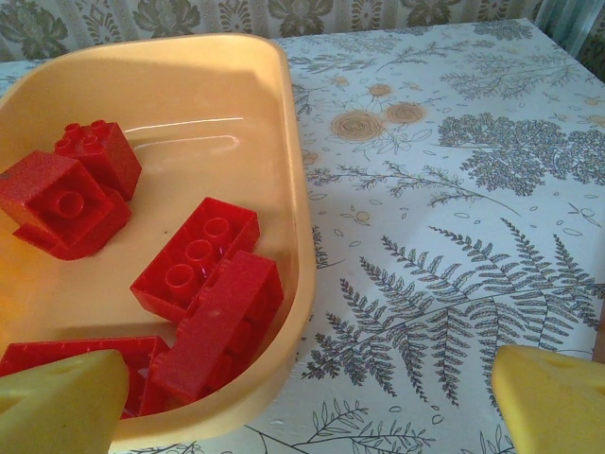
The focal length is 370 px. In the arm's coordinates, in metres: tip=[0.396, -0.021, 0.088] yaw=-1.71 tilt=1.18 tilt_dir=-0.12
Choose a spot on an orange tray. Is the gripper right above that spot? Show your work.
Orange tray: pixel (294, 189)
Spot straight below the gripper: (319, 438)
Error right in the image ≈ -0.005 m
Error up in the image ≈ 0.072 m
Image right, in the arm's axes = (cos(yaw), sin(yaw)) = (cos(-1.71), sin(-1.71)) = (-0.139, -0.990)
Image up, in the arm's axes = (-sin(yaw), cos(yaw)) = (0.990, -0.139)
Move = error right * image right + error up * image up = -0.005 * (-0.139, -0.990) + 0.072 * (0.990, -0.139) = (0.072, -0.005) m
Target = tip + move = (0.396, -0.021) + (0.072, -0.005) = (0.468, -0.026) m
Distance to move = sqrt(0.072^2 + (-0.005)^2) = 0.072 m
Lined up (within 0.02 m)? 0.072 >= 0.02, so no
